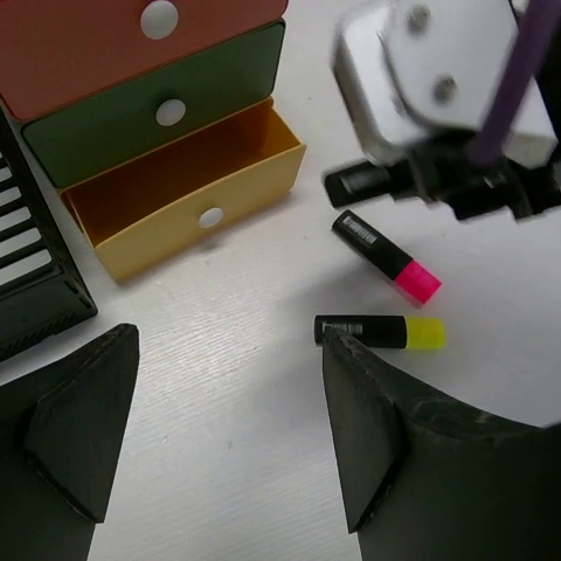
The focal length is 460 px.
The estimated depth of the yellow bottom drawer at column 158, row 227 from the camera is 0.35 m.
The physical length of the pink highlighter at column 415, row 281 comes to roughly 0.10 m.
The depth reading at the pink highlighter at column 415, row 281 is 0.39 m.
